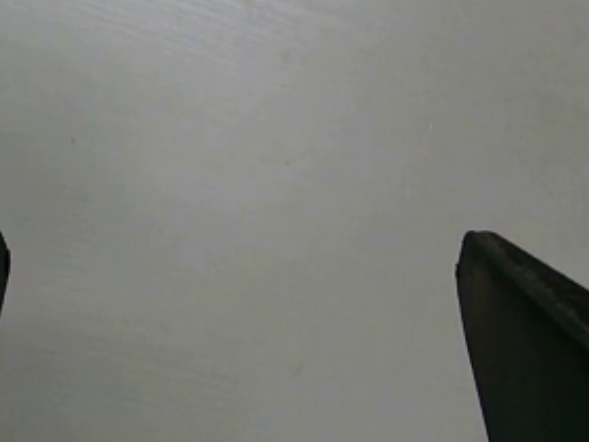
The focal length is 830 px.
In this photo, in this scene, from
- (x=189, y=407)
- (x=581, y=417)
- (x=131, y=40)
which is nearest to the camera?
(x=581, y=417)

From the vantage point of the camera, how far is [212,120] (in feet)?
1.358

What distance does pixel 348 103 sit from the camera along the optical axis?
0.434m

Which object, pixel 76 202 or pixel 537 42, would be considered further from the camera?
pixel 537 42

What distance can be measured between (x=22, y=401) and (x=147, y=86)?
6.60 inches

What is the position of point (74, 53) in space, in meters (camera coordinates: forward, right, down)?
(0.388, -0.106, -0.081)

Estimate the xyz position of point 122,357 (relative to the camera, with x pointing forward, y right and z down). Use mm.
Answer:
(420, -88, 69)

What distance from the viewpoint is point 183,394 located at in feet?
1.422

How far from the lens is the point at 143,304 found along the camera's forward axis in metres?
0.419

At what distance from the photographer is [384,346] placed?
46.4 cm

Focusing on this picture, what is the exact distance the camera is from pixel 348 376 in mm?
460

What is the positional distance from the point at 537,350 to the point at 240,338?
33.5cm

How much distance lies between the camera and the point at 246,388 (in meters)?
0.443

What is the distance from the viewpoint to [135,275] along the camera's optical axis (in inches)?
16.36

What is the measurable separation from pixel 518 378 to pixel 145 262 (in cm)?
31.6

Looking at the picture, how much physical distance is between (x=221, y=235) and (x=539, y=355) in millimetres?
323

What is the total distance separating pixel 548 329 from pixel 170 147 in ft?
1.059

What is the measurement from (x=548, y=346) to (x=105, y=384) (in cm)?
34.6

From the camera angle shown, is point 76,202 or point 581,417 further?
point 76,202

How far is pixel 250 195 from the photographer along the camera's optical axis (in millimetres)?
426

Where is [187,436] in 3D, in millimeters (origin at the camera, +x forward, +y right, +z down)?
(438, -56, 112)

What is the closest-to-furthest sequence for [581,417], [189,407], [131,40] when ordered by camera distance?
[581,417]
[131,40]
[189,407]
